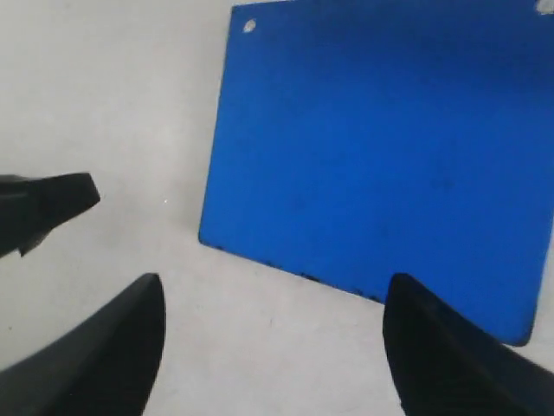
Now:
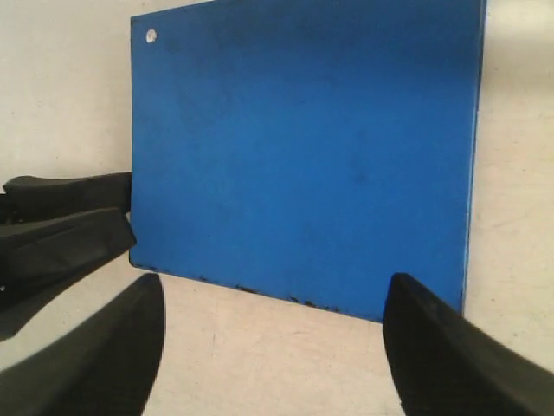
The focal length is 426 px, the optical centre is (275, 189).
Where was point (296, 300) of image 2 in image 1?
[361, 293]
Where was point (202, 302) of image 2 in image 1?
[263, 286]
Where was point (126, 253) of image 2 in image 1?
[195, 230]
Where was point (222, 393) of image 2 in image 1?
[274, 375]
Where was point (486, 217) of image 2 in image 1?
out of view
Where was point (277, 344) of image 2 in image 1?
[335, 335]
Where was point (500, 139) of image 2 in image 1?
out of view
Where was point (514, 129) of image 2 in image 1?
out of view
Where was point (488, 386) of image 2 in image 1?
on the gripper
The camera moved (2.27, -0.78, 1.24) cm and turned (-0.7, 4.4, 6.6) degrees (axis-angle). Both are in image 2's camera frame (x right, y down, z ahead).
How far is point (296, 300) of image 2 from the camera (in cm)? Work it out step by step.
Same point in image 1: (361, 293)
Lens distortion: small
Corrected for the turn = (361, 293) rotated by (0.7, -4.4, -6.6) degrees = (338, 278)
Shift in x = 338 − 296 = 42 px
Pixels from centre = 338 − 275 = 63 px
Depth = (focal length × move right − pixels from centre × move ahead) ÷ shift = (426 × 2.27 − 63 × 1.24) ÷ 42 = (967.02 − 78.12) ÷ 42 = 888.9 ÷ 42 = 21.2 cm
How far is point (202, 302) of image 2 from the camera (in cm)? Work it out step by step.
Same point in image 1: (263, 286)
Lens distortion: small
Corrected for the turn = (263, 286) rotated by (0.7, -4.4, -6.6) degrees = (241, 284)
Shift in x = 241 − 202 = 39 px
Pixels from centre = 241 − 275 = -34 px
Depth = (focal length × move right − pixels from centre × move ahead) ÷ shift = (426 × 2.27 − (-34) × 1.24) ÷ 39 = (967.02 − (-42.16)) ÷ 39 = 1009.18 ÷ 39 = 25.9 cm
